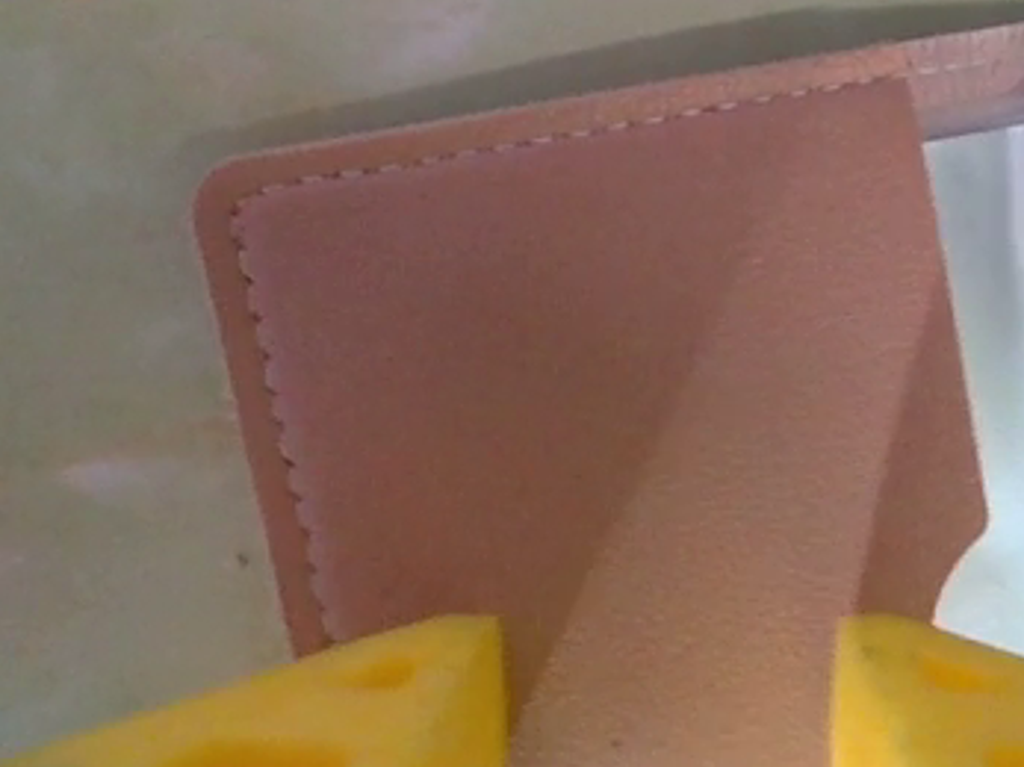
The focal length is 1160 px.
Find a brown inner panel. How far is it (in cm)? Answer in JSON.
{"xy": [476, 328], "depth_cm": 9.7}
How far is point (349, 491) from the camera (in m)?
0.095
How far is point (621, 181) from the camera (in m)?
0.100
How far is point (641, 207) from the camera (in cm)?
10.0
